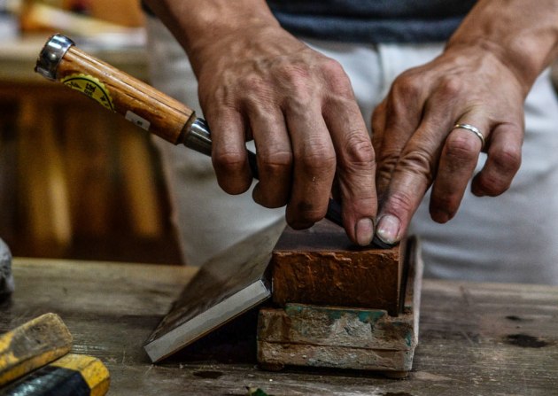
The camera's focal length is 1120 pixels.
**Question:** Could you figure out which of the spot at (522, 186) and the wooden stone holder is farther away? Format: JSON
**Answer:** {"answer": "spot at (522, 186)"}

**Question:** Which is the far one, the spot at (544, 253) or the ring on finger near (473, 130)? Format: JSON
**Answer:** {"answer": "spot at (544, 253)"}

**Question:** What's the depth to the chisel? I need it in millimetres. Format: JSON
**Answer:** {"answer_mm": 602}

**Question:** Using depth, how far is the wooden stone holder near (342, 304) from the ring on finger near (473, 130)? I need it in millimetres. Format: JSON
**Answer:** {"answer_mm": 132}

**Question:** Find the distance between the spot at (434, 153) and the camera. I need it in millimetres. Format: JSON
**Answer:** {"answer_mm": 646}

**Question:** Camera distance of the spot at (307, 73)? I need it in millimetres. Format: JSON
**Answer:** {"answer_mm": 611}

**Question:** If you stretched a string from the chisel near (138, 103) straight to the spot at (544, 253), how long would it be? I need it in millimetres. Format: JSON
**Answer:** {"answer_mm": 399}

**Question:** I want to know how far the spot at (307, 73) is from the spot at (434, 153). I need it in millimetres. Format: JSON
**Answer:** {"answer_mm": 92}

